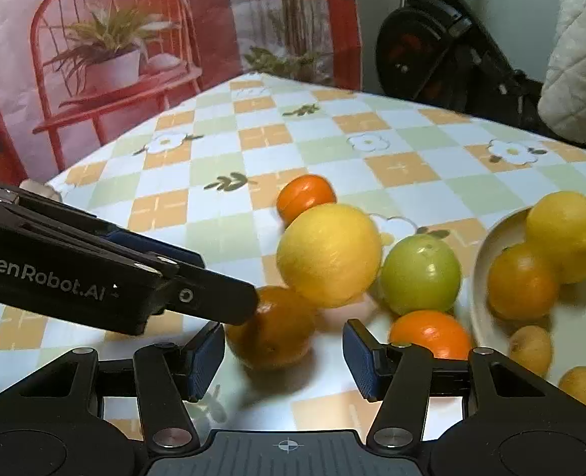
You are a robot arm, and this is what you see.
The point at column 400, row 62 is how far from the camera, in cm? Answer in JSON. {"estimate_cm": 121.2}
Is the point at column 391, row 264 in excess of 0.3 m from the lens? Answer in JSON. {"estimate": false}
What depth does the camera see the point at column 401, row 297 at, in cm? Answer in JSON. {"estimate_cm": 18.6}
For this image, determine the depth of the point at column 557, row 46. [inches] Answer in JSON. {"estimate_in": 21.7}
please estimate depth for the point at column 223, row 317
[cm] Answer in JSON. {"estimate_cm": 14.2}
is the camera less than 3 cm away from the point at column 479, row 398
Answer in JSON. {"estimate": false}
